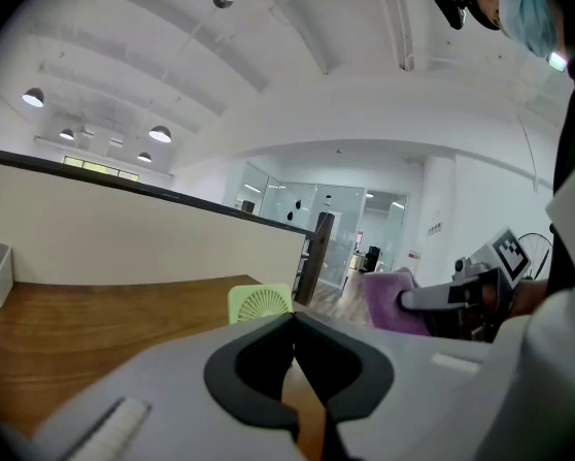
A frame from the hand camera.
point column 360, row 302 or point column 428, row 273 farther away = Point column 360, row 302
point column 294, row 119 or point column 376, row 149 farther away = Point column 294, row 119
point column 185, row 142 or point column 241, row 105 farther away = Point column 185, row 142
